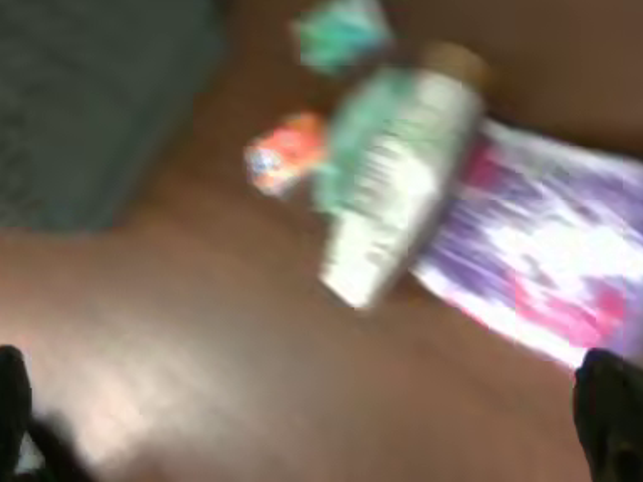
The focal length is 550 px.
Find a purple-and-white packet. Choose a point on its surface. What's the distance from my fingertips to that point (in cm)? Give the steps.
Where the fingertips would meet: pixel (294, 377), depth ≈ 9.5 cm
Purple-and-white packet: pixel (544, 257), depth ≈ 31.5 cm
Ahead = object depth - fingertip depth = 31.5 - 9.5 = 22.0 cm
Right of the fingertips ≈ 14.5 cm
Down from the fingertips ≈ 1.2 cm
Total distance = √(ahead² + right² + down²) = √(22.0² + 14.5² + 1.2²) = 26.4 cm
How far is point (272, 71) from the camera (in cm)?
59.7
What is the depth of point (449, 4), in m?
0.50
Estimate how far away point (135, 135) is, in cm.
61.7
